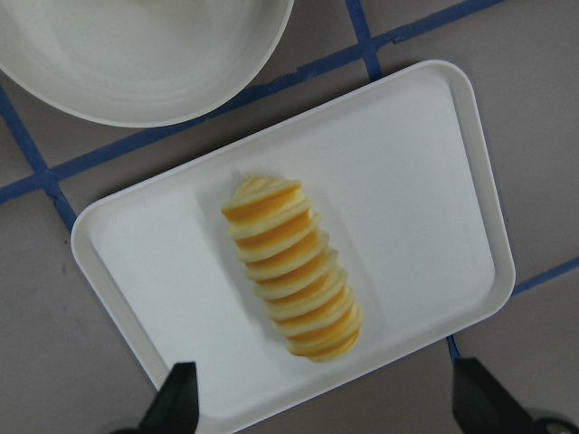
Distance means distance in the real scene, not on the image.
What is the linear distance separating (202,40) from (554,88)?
265 millimetres

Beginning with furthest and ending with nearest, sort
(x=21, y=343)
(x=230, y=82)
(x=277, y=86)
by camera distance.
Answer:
(x=21, y=343) → (x=277, y=86) → (x=230, y=82)

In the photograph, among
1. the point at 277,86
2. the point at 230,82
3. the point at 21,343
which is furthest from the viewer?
the point at 21,343

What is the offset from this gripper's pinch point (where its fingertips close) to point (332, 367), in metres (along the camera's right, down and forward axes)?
(0.024, 0.073, 0.206)

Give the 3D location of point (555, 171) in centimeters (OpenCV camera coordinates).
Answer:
(21.7, -3.8, 34.4)

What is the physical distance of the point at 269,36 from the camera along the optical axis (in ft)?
0.853

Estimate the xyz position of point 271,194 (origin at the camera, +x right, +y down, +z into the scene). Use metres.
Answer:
(-0.013, -0.015, 0.276)

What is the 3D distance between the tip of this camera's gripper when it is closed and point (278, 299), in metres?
0.142

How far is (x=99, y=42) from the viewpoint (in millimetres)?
264

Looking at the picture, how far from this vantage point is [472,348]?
38.4 cm

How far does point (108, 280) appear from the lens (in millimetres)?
311

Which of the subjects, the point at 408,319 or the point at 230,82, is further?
the point at 408,319

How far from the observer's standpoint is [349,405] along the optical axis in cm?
38.3

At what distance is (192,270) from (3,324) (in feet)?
0.478

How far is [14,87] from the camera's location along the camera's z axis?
0.882 feet

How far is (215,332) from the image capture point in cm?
33.9

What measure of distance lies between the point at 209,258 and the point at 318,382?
0.491ft

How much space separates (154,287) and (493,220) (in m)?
0.275

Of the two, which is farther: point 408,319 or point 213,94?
point 408,319

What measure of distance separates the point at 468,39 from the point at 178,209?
24.2 cm

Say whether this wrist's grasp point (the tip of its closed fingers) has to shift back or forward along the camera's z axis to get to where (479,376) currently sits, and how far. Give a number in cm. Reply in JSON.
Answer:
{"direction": "back", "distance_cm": 3.2}

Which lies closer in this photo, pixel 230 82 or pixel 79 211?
pixel 230 82

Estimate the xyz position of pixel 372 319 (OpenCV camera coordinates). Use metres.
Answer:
(0.069, 0.087, 0.358)

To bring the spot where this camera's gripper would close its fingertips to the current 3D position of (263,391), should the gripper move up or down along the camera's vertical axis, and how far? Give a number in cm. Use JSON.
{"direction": "down", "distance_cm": 9.2}

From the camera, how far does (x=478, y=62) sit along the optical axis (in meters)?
0.308

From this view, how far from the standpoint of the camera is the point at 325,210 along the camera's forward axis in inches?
12.73

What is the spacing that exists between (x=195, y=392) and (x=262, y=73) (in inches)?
8.44
